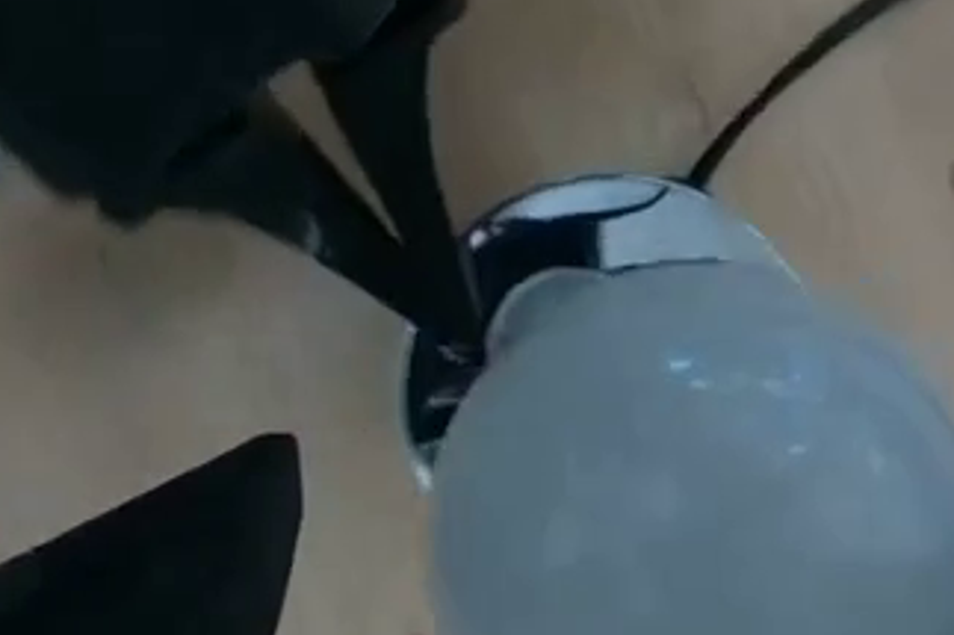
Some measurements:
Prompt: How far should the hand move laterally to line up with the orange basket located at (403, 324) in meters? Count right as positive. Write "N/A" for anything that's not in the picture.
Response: N/A

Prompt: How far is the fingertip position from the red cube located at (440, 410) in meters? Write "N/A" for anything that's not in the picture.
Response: N/A

